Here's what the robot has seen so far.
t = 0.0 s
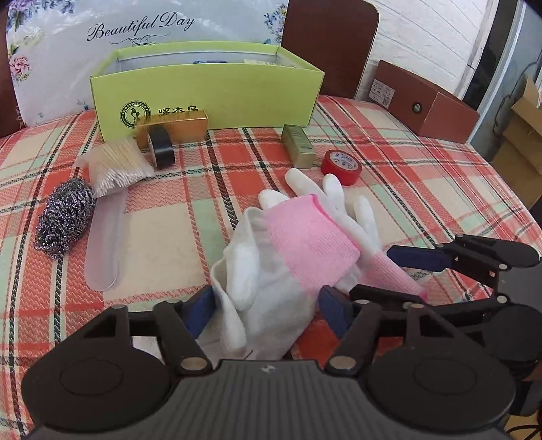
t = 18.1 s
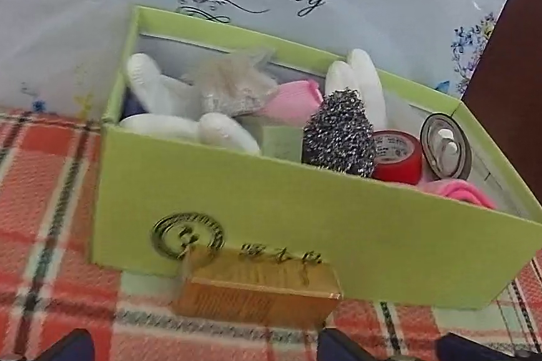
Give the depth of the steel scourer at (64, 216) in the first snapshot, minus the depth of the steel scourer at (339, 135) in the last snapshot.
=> -9.9 cm
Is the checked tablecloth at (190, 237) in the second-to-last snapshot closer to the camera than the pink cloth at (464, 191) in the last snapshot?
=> Yep
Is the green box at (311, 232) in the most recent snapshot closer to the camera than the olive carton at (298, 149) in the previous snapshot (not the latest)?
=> Yep
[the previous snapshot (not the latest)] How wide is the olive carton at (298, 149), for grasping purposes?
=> ~2.8 cm
